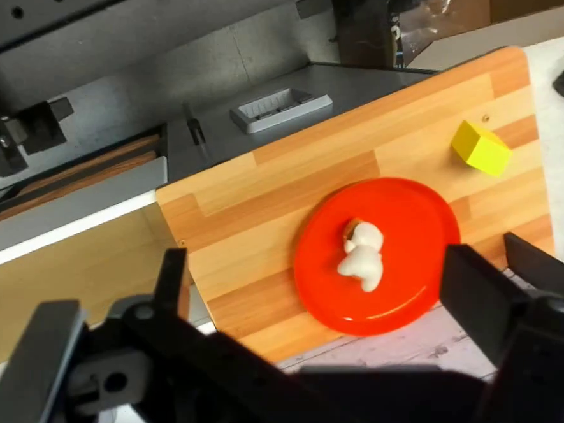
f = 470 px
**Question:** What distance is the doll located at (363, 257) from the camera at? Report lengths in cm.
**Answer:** 50.6

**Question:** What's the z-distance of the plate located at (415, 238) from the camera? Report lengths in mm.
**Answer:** 540

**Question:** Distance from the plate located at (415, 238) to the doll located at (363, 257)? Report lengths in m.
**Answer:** 0.073

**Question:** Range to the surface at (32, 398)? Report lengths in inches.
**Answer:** 3.2

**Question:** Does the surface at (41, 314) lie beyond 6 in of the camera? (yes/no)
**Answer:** No

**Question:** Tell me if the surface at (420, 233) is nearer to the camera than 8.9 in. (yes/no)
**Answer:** No

